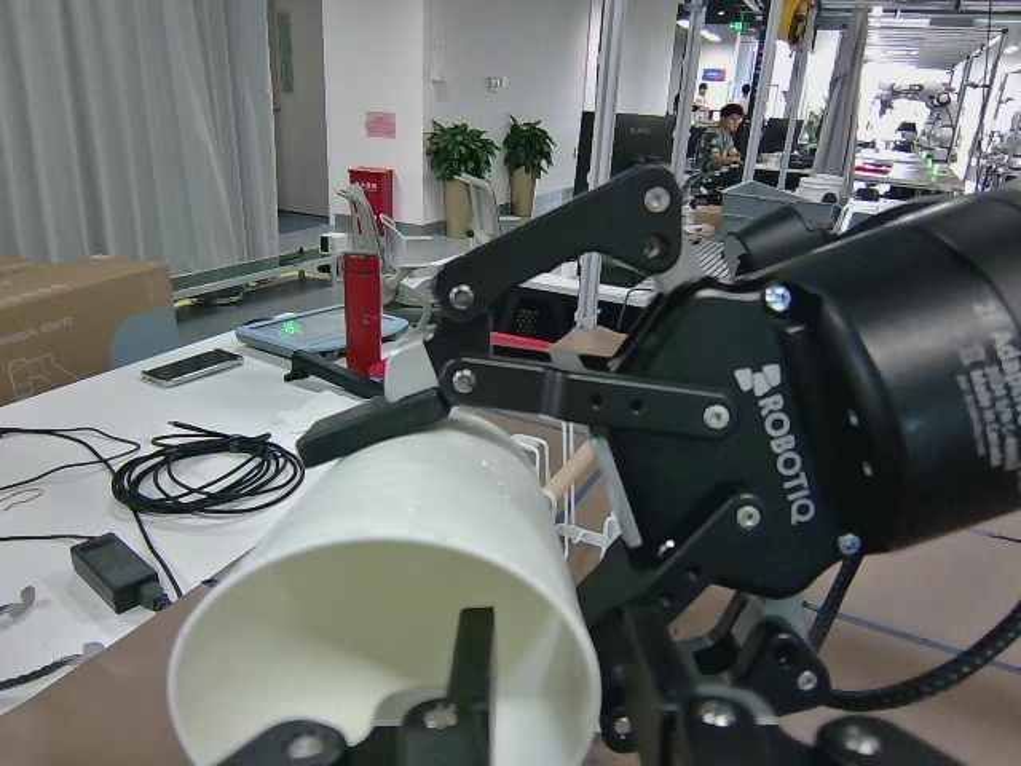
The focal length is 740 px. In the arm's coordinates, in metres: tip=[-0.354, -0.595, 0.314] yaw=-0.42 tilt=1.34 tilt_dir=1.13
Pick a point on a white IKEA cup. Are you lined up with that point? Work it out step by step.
White IKEA cup: pixel (331, 629)
Going straight down, the gripper lands at: (569, 682)
Gap right in the picture: about -0.061 m
Gap up in the picture: about 0.033 m
Picture right, in the arm's axes = (cos(yaw), sin(yaw)) = (cos(-0.42), sin(-0.42)) = (0.913, -0.408)
Picture up, in the arm's axes = (-sin(yaw), cos(yaw)) = (0.408, 0.913)
Move = gap right * picture right + gap up * picture up = -0.061 * (0.913, -0.408) + 0.033 * (0.408, 0.913) = (-0.042, 0.055) m
New position = tip + move = (-0.354, -0.595) + (-0.042, 0.055) = (-0.396, -0.540) m
Length of the move = sqrt((-0.042)^2 + 0.055^2) = 0.069 m
Lined up (within 0.02 m)? 0.069 >= 0.02, so no
